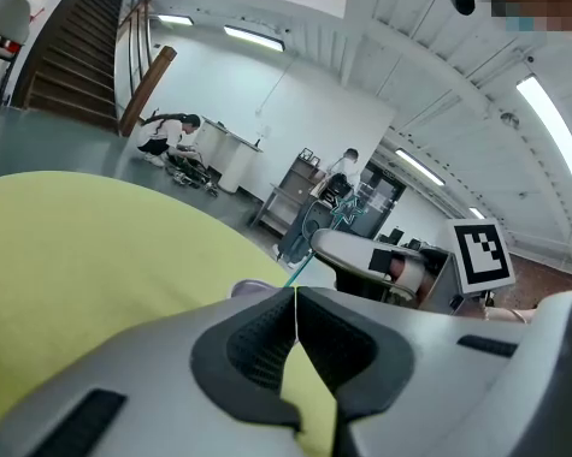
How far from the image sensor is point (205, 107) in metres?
2.605

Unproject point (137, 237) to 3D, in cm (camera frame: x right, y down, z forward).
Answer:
(-26.4, 2.5, 27.9)

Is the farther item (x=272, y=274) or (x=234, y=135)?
(x=234, y=135)

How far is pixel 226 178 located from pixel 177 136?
0.848m

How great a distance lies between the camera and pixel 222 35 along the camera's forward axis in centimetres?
221.7

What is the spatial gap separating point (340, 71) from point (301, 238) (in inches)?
103.76

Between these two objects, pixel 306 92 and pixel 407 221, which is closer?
pixel 306 92

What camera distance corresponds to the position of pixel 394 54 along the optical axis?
1267 mm

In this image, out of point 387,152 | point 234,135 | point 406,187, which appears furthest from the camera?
point 406,187

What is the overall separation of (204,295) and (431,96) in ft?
9.450

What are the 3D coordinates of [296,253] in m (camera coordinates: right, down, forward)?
(0.126, 0.294, 2.161)

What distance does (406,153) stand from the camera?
8.553 feet

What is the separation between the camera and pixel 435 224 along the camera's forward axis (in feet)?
12.935

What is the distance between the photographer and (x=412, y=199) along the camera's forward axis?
3892 mm

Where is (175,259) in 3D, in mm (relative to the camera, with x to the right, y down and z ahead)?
(-200, 61, 306)

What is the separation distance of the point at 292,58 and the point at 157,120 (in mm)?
2382

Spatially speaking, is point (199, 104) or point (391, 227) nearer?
point (199, 104)

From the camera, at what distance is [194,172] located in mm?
1999

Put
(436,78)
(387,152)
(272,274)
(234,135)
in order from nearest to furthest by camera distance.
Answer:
(272,274)
(436,78)
(234,135)
(387,152)

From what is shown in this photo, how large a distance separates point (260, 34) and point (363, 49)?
146.4 cm

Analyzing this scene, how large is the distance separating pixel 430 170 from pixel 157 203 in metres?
3.775

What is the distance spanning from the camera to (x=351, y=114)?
2.296 meters

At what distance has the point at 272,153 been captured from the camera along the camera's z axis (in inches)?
102.38
